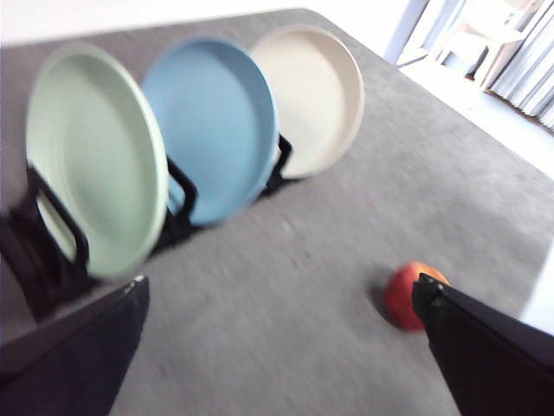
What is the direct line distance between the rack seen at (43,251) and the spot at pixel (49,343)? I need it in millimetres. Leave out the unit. 353
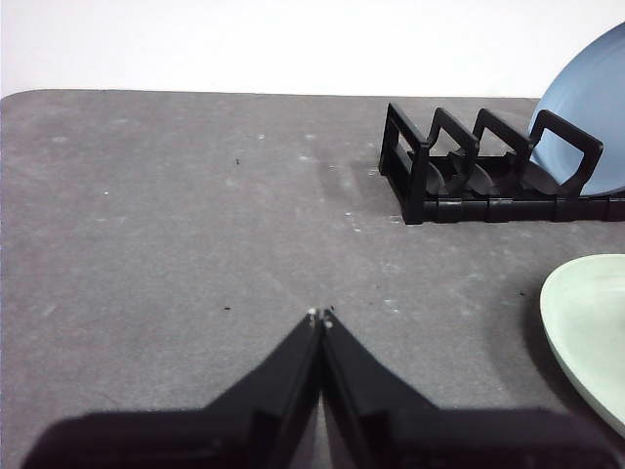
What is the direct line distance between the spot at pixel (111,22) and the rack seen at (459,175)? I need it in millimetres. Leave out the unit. 558
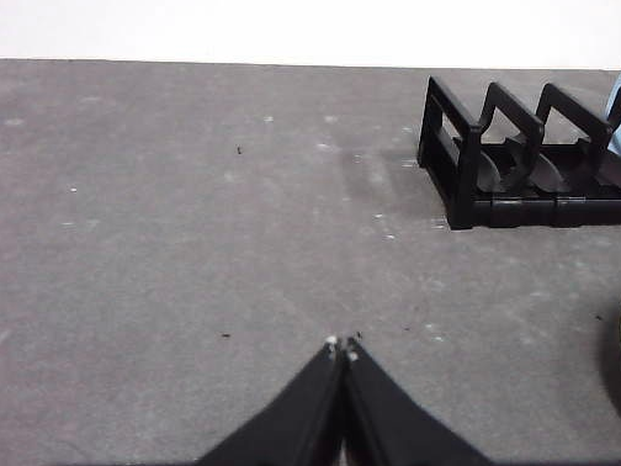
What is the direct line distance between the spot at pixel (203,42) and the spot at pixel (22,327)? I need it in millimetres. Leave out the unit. 508
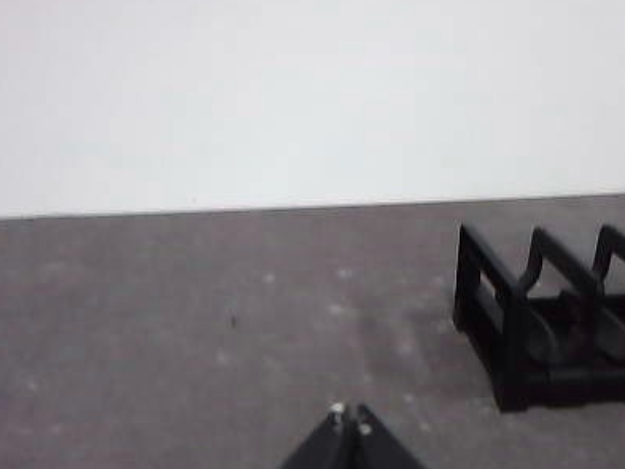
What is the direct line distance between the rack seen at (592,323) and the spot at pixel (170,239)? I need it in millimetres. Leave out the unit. 421
